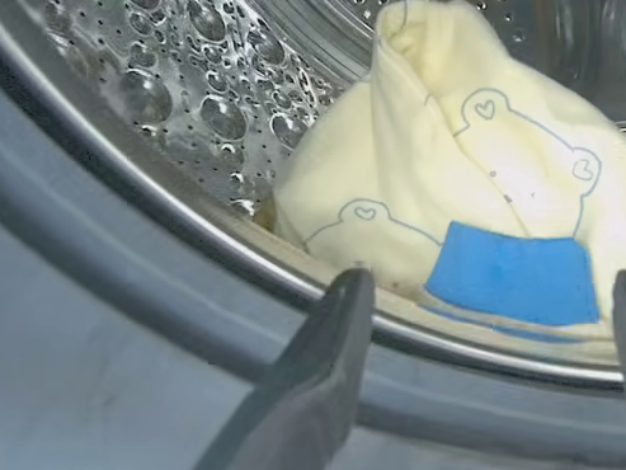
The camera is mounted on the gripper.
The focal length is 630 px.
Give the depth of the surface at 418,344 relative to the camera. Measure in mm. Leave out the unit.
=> 173
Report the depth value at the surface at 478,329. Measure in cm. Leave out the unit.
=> 18.2
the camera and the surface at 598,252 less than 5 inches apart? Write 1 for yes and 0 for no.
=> 0
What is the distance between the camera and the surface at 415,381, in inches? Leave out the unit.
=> 6.6
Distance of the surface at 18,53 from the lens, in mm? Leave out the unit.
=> 143
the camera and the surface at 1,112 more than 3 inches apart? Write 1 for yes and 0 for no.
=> 1
